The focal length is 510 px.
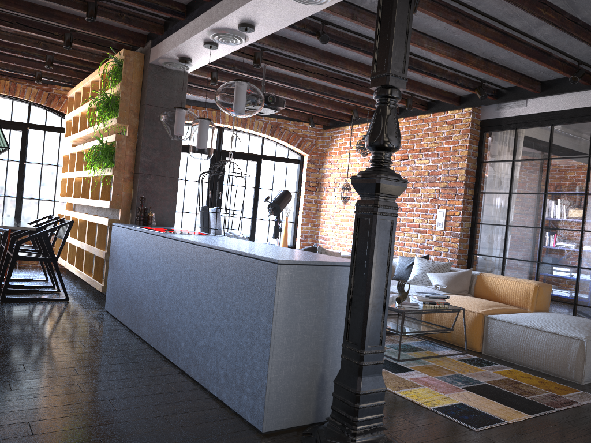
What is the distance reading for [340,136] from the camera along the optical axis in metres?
8.21

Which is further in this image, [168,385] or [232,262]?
[168,385]

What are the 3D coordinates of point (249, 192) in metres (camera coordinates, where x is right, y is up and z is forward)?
(-4.17, 2.92, 45.97)

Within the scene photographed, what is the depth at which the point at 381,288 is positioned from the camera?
93.1 inches

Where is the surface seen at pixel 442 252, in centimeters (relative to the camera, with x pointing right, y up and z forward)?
(183, -35, 637)

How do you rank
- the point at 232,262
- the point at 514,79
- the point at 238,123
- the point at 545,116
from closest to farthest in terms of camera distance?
the point at 232,262, the point at 514,79, the point at 545,116, the point at 238,123

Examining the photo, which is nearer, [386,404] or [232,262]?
[232,262]

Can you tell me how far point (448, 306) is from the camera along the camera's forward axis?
4333 millimetres

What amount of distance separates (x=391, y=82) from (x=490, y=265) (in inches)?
169

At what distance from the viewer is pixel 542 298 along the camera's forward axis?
5.01 metres

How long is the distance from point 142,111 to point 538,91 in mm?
4088

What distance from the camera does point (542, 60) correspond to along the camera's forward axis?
177 inches

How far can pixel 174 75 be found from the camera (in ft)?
16.8

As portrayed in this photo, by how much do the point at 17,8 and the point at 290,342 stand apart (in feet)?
13.0

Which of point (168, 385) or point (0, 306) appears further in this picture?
point (0, 306)

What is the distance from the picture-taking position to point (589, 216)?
5145mm

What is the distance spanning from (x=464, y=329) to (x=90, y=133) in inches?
179

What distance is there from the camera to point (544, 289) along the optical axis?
16.4 ft

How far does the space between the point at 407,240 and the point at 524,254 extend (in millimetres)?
1577

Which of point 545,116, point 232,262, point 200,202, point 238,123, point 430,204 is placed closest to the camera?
point 232,262

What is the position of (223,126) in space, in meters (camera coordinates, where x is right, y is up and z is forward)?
(-1.16, 1.59, 8.22)

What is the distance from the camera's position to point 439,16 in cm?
373

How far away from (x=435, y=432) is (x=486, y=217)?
3963 millimetres
